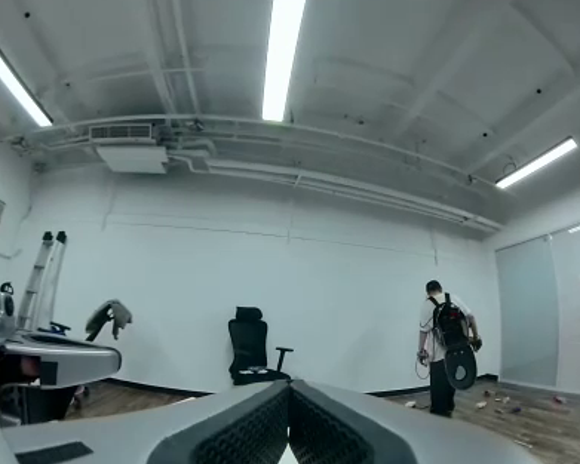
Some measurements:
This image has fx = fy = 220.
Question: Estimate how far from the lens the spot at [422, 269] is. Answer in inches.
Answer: approx. 121.9 in

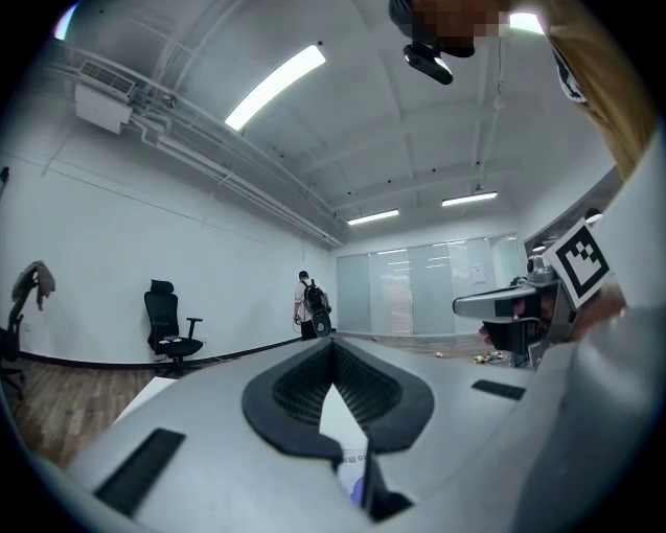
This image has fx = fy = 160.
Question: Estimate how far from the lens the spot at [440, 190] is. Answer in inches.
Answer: approx. 133.4 in

